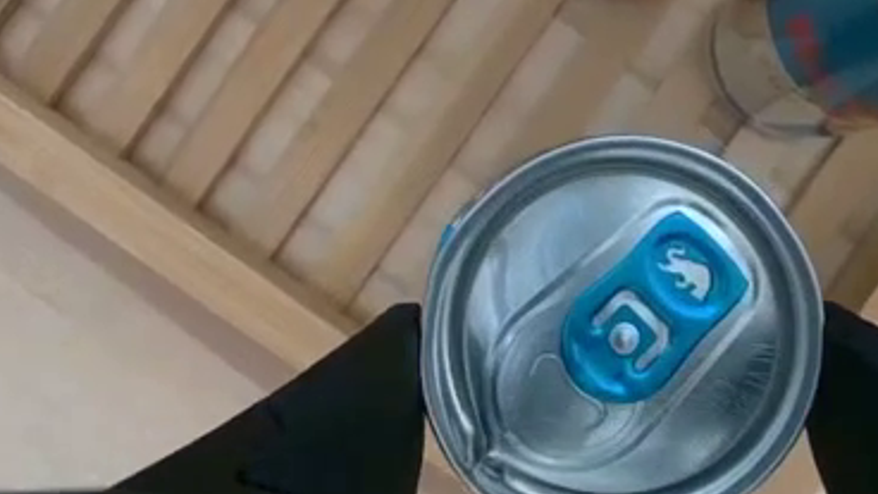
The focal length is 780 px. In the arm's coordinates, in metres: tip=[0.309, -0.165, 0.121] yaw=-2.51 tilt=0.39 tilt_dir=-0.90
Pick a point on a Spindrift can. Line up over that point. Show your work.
Spindrift can: at (621, 306)
Going straight down, the gripper lands at: (624, 333)
Gap right in the picture ≈ -0.002 m
Gap up in the picture ≈ 0.005 m
Picture right, in the arm's axes = (cos(yaw), sin(yaw)) = (cos(-2.51), sin(-2.51)) = (-0.807, -0.590)
Picture up, in the arm's axes = (-sin(yaw), cos(yaw)) = (0.590, -0.807)
Move = gap right · picture right + gap up · picture up = -0.002 · (-0.807, -0.590) + 0.005 · (0.590, -0.807) = (0.005, -0.003) m
New position = tip + move = (0.309, -0.165) + (0.005, -0.003) = (0.314, -0.168) m
Length of the move = √(0.005² + (-0.003)²) = 0.006 m
Lined up already (within 0.02 m)? 0.006 < 0.02, so yes
